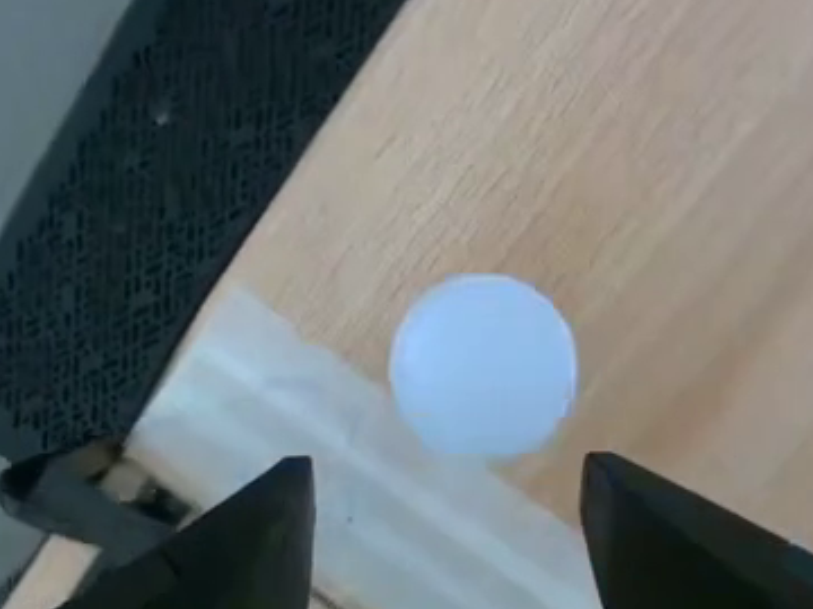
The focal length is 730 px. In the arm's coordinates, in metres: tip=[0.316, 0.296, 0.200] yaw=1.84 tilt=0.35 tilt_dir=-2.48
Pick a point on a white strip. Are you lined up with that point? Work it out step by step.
White strip: at (396, 537)
Going straight down, the gripper lands at: (461, 437)
Error right in the image ≈ -0.016 m
Error up in the image ≈ -0.024 m
Image right, in the arm's axes = (cos(yaw), sin(yaw)) = (cos(1.84), sin(1.84)) = (-0.266, 0.964)
Image up, in the arm's axes = (-sin(yaw), cos(yaw)) = (-0.964, -0.266)
Move = error right * image right + error up * image up = -0.016 * (-0.266, 0.964) + (-0.024) * (-0.964, -0.266) = (0.027, -0.009) m
New position = tip + move = (0.316, 0.296) + (0.027, -0.009) = (0.343, 0.287) m
Length of the move = sqrt(0.027^2 + (-0.009)^2) = 0.028 m
Lined up (within 0.02 m)? 0.028 >= 0.02, so no
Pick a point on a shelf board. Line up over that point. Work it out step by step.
Shelf board: at (735, 217)
Going straight down, the gripper lands at: (461, 437)
Error right in the image ≈ 0.058 m
Error up in the image ≈ 0.048 m
Image right, in the arm's axes = (cos(yaw), sin(yaw)) = (cos(1.84), sin(1.84)) = (-0.266, 0.964)
Image up, in the arm's axes = (-sin(yaw), cos(yaw)) = (-0.964, -0.266)
Move = error right * image right + error up * image up = 0.058 * (-0.266, 0.964) + 0.048 * (-0.964, -0.266) = (-0.062, 0.043) m
New position = tip + move = (0.316, 0.296) + (-0.062, 0.043) = (0.254, 0.339) m
Length of the move = sqrt((-0.062)^2 + 0.043^2) = 0.075 m
Already lined up (within 0.02 m)? 0.075 >= 0.02, so no
